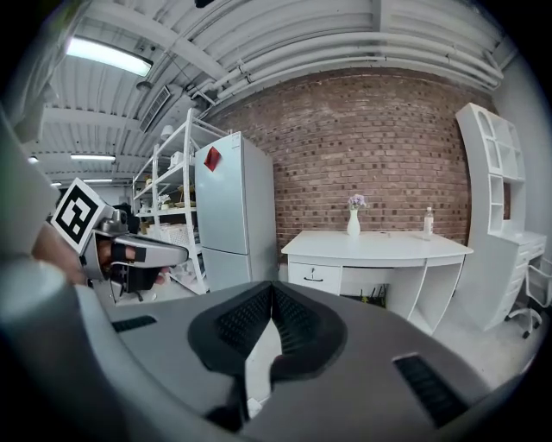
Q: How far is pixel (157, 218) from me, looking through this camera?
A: Estimated at 144.3 cm.
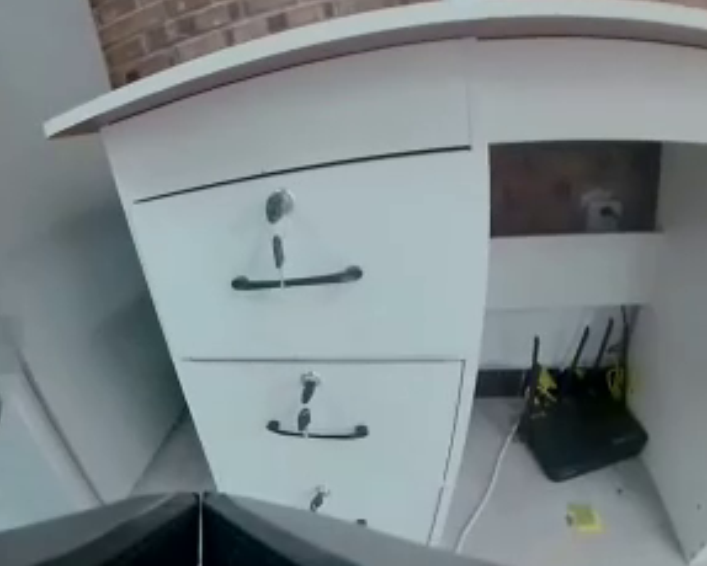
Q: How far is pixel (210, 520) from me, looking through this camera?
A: Estimated at 8.3 cm.
